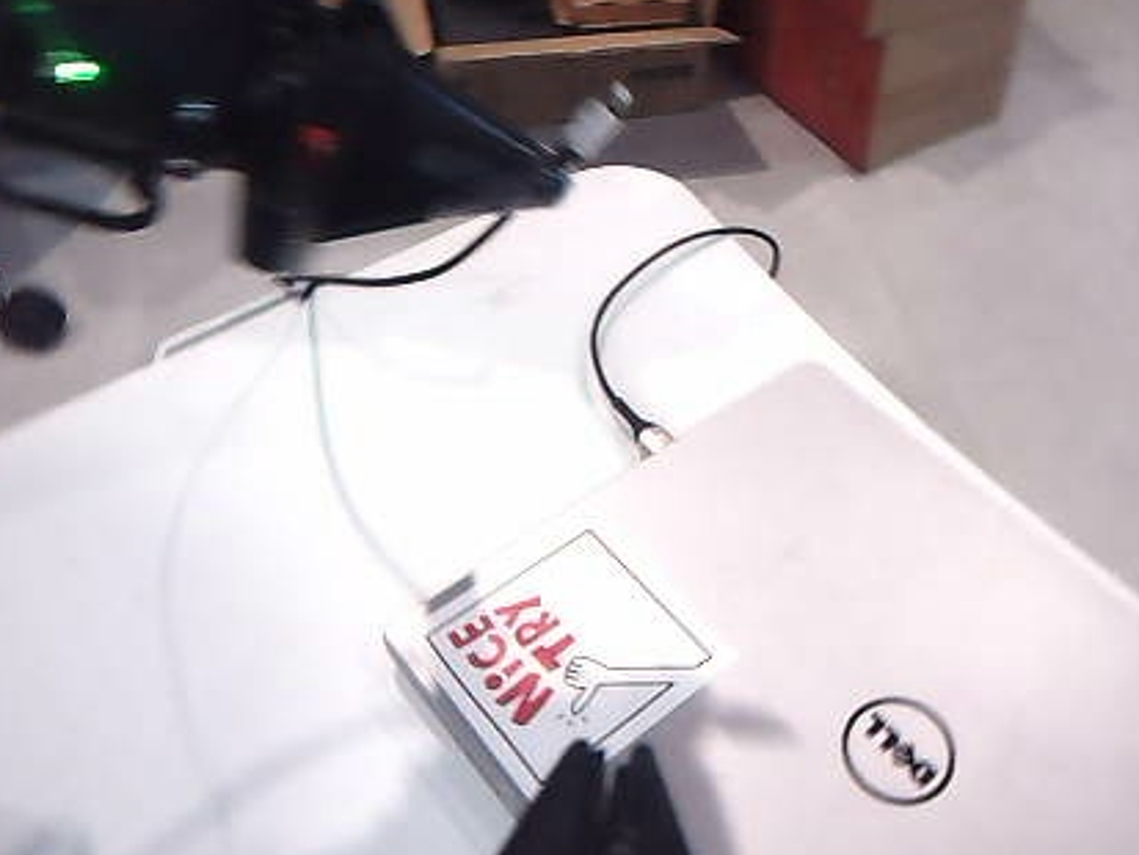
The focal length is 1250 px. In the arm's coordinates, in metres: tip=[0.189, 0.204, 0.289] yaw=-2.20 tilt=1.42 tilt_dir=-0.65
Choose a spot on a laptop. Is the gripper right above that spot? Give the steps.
Laptop: at (1021, 729)
Where the gripper would land: below the picture
Error right in the picture ≈ 0.137 m
Error up in the picture ≈ 0.201 m
Picture right, in the arm's axes = (cos(yaw), sin(yaw)) = (cos(-2.20), sin(-2.20)) = (-0.589, -0.808)
Picture up, in the arm's axes = (-sin(yaw), cos(yaw)) = (0.808, -0.589)
Move = error right × picture right + error up × picture up = 0.137 × (-0.589, -0.808) + 0.201 × (0.808, -0.589) = (0.082, -0.229) m
Target = tip + move = (0.189, 0.204) + (0.082, -0.229) = (0.271, -0.025) m
Distance to move = √(0.082² + (-0.229)²) = 0.243 m
Lined up (within 0.02 m)? 0.243 ≥ 0.02, so no
